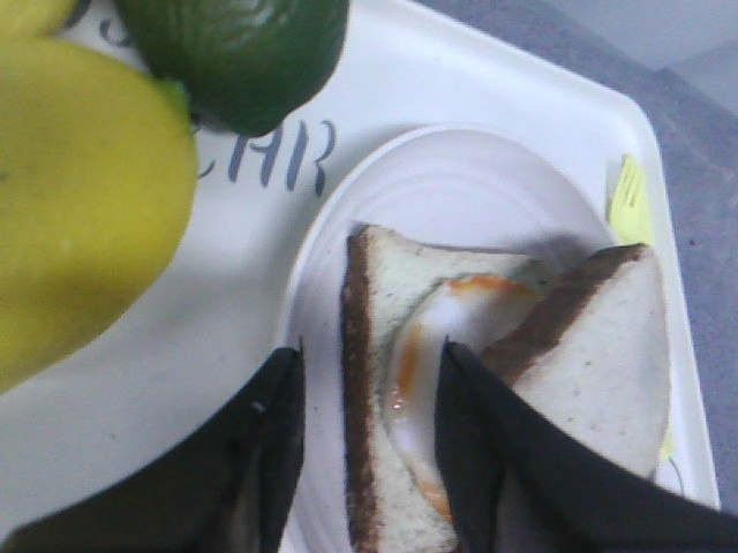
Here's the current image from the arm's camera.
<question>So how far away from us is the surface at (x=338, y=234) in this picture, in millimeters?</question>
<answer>212 millimeters or so.</answer>
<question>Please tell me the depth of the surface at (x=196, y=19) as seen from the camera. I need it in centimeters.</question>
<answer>13.5 centimeters, roughly.</answer>
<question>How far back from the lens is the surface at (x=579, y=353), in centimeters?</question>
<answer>About 18.7 centimeters from the camera.</answer>
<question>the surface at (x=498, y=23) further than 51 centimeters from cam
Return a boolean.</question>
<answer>False</answer>
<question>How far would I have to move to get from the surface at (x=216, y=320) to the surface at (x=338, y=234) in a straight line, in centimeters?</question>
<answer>Looks like 5.8 centimeters.</answer>
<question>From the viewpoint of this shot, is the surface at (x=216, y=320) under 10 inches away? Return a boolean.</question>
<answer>True</answer>
